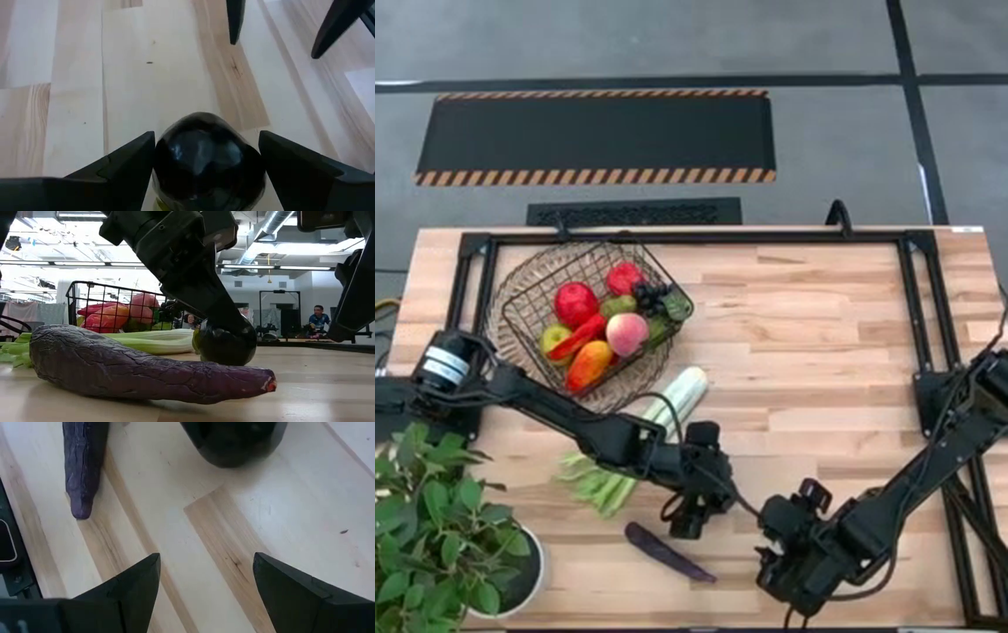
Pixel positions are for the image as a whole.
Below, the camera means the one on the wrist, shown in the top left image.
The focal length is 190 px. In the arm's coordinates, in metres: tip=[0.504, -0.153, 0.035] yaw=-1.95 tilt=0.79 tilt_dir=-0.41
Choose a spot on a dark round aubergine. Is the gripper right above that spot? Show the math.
Dark round aubergine: at (205, 161)
Spot straight below the gripper: (206, 140)
Error right in the picture ≈ -0.003 m
Error up in the picture ≈ -0.014 m
Picture right, in the arm's axes = (cos(yaw), sin(yaw)) = (cos(-1.95), sin(-1.95)) = (-0.370, -0.929)
Picture up, in the arm's axes = (-sin(yaw), cos(yaw)) = (0.929, -0.370)
Move = error right × picture right + error up × picture up = -0.003 × (-0.370, -0.929) + (-0.014) × (0.929, -0.370) = (-0.012, 0.008) m
New position = tip + move = (0.504, -0.153) + (-0.012, 0.008) = (0.492, -0.145) m
Length of the move = √((-0.012)² + 0.008²) = 0.014 m
Lined up (within 0.02 m)? 0.014 < 0.02, so yes
